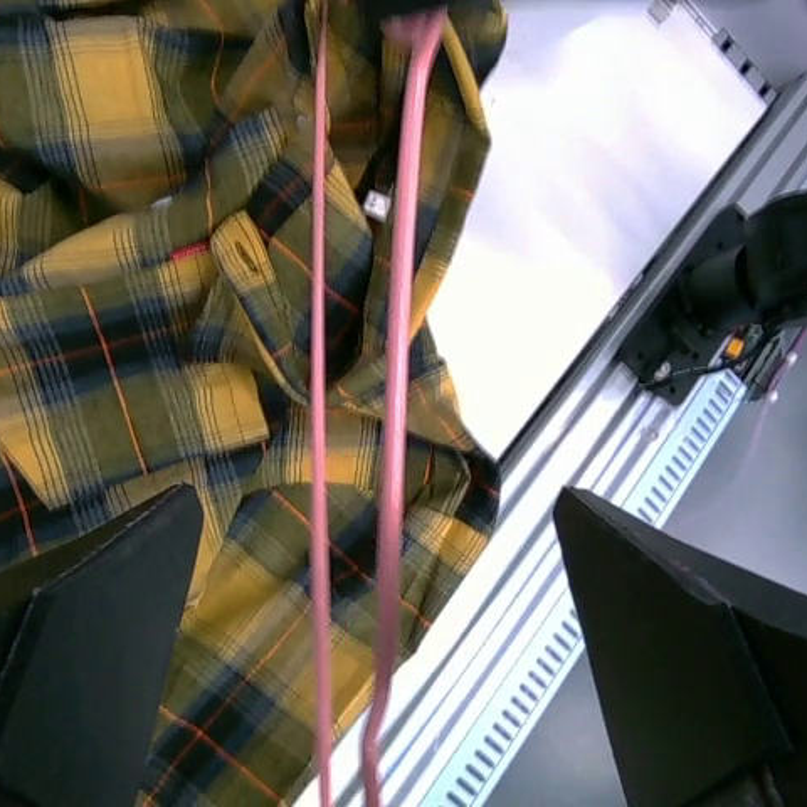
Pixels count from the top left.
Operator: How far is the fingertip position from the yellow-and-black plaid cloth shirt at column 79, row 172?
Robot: The gap is 311 millimeters.
